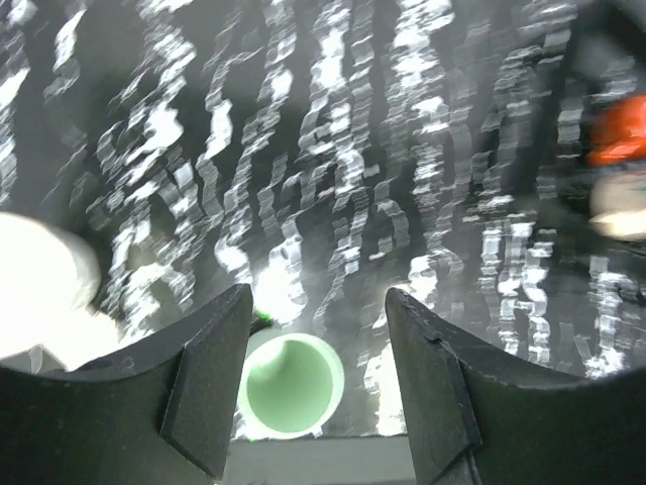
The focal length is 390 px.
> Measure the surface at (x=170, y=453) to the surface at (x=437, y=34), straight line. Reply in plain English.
It comes to 52.8 centimeters.
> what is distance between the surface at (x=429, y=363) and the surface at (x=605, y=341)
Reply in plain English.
It comes to 59.1 centimeters.
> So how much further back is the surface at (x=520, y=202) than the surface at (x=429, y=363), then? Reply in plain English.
About 41.2 centimeters.
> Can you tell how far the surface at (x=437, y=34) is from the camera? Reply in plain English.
That's 47.6 centimeters.
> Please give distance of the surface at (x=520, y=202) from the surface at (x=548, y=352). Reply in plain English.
Straight line: 20.0 centimeters.
